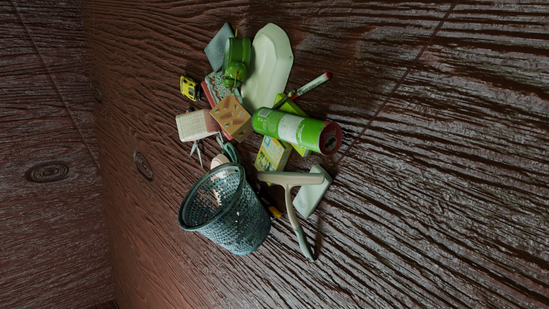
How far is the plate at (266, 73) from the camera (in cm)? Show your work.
Edge pixels: (274, 23), (251, 113)
Actual size across the view ≈ 24.3 cm
Size in pixels = sqrt((274 - 251)^2 + (113 - 23)^2) = 93 px
Focal length ≈ 390 px
Depth = focal length * actual size / size in pixels = 390 * 24.3 / 93 = 101.9 cm
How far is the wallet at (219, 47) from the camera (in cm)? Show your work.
Edge pixels: (229, 23), (211, 66)
Actual size across the view ≈ 13.7 cm
Size in pixels = sqrt((229 - 211)^2 + (66 - 23)^2) = 47 px
Depth = focal length * actual size / size in pixels = 390 * 13.7 / 47 = 113.7 cm
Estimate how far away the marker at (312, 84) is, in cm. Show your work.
Edge pixels: (289, 99), (331, 73)
Actual size across the view ≈ 11.4 cm
Size in pixels = sqrt((331 - 289)^2 + (99 - 73)^2) = 49 px
Depth = focal length * actual size / size in pixels = 390 * 11.4 / 49 = 90.7 cm
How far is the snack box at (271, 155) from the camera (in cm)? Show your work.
Edge pixels: (273, 137), (261, 171)
Actual size across the view ≈ 9.6 cm
Size in pixels = sqrt((273 - 261)^2 + (171 - 137)^2) = 36 px
Depth = focal length * actual size / size in pixels = 390 * 9.6 / 36 = 104.0 cm
